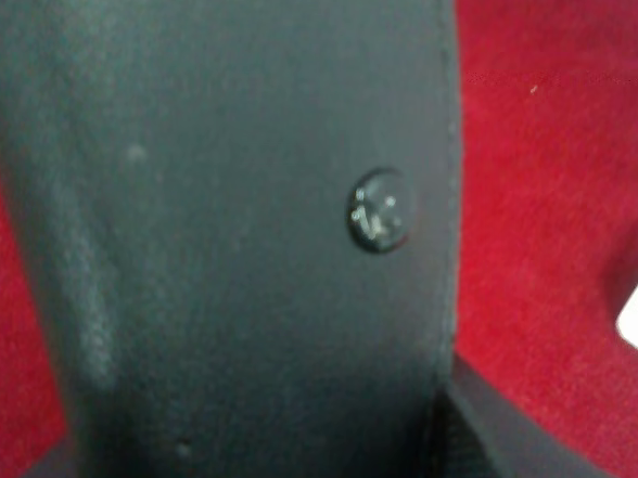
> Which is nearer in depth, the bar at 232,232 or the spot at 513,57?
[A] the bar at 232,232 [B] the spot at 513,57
[A]
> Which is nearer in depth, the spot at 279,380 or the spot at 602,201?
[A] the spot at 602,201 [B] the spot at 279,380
[B]
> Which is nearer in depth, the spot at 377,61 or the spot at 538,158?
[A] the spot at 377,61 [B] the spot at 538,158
[A]
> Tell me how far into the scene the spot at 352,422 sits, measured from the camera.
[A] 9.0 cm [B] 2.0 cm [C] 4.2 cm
[A]
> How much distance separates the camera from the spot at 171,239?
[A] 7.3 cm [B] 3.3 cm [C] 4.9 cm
[A]
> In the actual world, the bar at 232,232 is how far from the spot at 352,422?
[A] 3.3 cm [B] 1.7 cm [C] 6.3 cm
[A]
